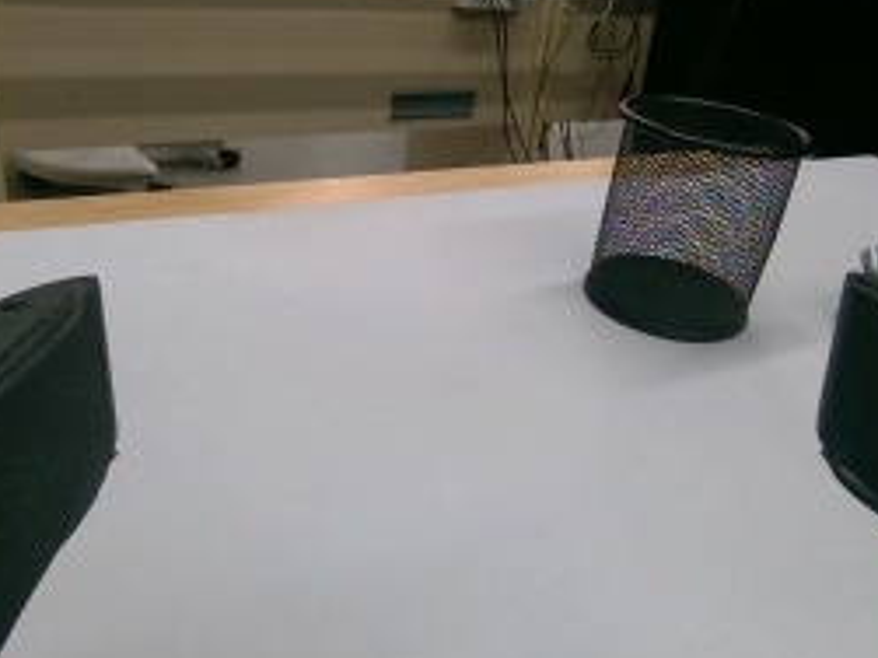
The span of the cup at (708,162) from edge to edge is 7.7 cm.
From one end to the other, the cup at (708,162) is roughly 12.6 cm.
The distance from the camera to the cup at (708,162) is 32.7 cm.
